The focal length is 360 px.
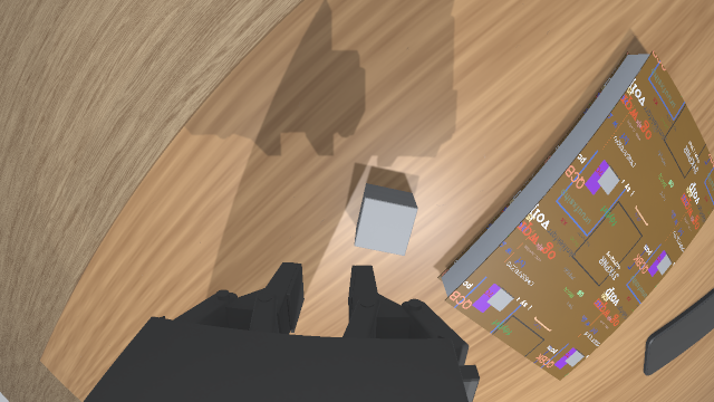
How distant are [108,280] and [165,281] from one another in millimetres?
69

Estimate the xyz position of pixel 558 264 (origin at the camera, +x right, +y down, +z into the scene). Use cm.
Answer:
(13.3, 4.2, 20.6)

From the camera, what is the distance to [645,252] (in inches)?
7.95

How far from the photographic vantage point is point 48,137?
1094mm

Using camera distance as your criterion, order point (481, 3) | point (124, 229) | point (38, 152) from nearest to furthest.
point (481, 3), point (124, 229), point (38, 152)

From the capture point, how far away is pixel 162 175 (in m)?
0.23

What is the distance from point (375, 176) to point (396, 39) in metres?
0.09

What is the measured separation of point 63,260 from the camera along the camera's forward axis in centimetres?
128.1

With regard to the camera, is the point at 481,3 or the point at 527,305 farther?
the point at 527,305

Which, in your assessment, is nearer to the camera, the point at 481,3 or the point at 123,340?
the point at 481,3

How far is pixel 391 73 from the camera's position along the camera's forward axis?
0.667 feet

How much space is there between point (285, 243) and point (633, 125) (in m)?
0.25

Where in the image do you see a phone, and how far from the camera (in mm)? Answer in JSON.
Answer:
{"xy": [679, 334], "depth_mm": 254}

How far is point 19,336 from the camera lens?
1534mm

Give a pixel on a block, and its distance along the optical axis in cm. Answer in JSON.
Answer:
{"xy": [385, 219], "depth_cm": 20.0}

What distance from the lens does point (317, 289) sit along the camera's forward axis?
0.25m

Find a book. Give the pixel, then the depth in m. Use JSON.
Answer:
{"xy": [591, 223], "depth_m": 0.197}

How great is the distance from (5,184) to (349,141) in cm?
202.8

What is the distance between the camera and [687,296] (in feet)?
0.81

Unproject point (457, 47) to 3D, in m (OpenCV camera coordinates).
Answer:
(0.061, -0.093, 0.196)
